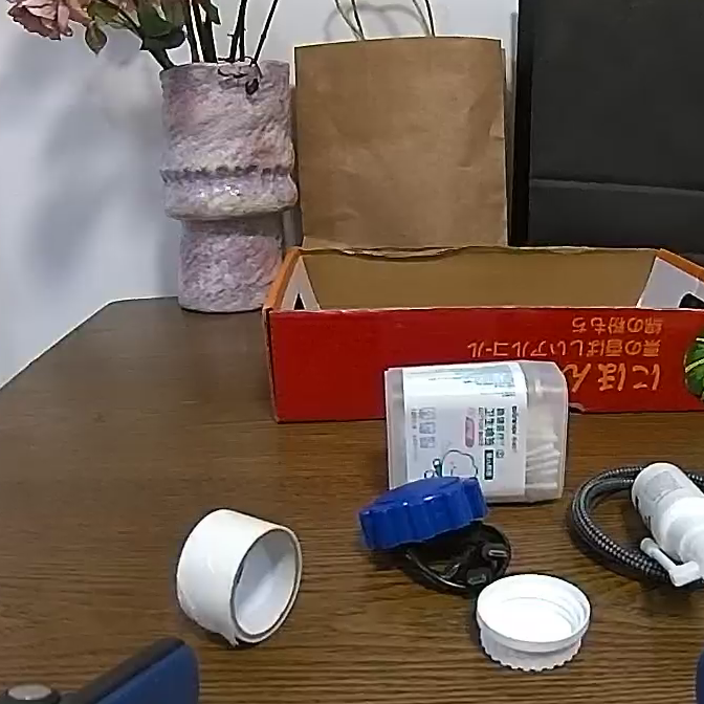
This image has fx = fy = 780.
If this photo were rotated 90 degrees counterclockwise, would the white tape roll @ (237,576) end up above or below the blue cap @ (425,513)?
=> below
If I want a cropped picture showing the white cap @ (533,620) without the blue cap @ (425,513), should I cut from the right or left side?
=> left
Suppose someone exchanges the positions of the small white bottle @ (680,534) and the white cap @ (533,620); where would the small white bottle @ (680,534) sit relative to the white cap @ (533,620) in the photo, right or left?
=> left
